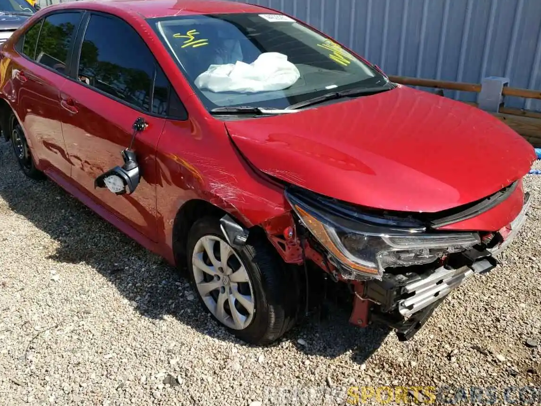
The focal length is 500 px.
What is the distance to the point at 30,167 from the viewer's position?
514 centimetres

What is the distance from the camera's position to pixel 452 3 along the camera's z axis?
687 centimetres

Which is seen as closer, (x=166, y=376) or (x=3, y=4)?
(x=166, y=376)

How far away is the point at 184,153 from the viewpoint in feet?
9.01

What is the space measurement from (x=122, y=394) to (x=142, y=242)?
1090mm

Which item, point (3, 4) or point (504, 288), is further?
point (3, 4)

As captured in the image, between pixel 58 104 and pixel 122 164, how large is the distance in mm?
1090

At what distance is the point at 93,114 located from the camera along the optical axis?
11.2ft

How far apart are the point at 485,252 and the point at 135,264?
7.90ft

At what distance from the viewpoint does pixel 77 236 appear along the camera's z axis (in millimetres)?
4146

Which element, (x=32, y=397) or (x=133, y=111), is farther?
(x=133, y=111)

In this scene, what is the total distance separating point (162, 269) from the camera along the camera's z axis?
360 centimetres

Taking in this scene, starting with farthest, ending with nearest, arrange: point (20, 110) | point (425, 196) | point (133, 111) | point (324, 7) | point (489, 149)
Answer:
point (324, 7)
point (20, 110)
point (133, 111)
point (489, 149)
point (425, 196)

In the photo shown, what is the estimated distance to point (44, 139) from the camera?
14.2 feet

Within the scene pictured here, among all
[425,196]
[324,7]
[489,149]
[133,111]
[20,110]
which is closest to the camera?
[425,196]

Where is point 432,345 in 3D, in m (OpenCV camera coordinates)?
(0.92, 0.81, 2.83)

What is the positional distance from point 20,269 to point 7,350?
0.94 m

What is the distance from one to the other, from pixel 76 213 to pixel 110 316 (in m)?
1.70

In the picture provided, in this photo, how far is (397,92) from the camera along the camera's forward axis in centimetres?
346

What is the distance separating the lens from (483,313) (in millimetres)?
3084

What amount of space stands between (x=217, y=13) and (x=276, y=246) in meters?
1.97

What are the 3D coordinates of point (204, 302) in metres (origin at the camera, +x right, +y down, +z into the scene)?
(-0.40, 0.60, 3.03)

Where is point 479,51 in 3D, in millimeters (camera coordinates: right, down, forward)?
(2891, -2104, 6868)
